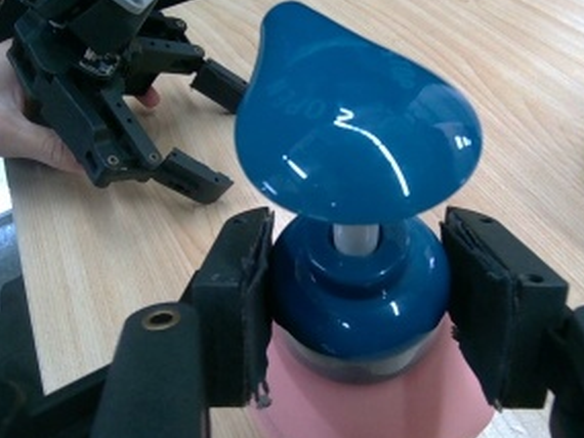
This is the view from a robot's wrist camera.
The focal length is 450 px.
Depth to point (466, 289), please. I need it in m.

0.086 m.

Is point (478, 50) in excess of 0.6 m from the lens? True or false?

False.

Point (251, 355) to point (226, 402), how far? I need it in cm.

0.9 cm.

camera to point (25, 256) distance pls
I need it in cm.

26.8 cm.

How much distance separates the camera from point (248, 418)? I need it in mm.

196 mm.

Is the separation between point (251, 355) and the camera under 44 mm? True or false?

False.

